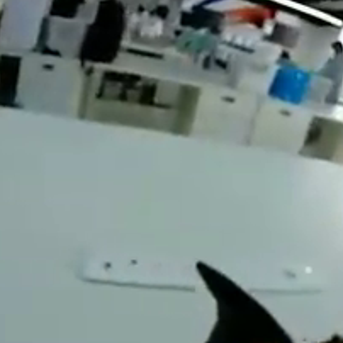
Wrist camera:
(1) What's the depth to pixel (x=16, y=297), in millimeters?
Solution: 321 mm
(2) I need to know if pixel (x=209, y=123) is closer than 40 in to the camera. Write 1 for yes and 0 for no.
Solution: 0
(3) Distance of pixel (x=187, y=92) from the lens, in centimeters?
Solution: 243.4 cm
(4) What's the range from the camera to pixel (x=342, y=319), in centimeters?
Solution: 35.4 cm
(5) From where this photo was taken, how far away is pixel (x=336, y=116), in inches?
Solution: 98.0 in
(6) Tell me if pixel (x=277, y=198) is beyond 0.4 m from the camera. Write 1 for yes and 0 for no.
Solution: 1
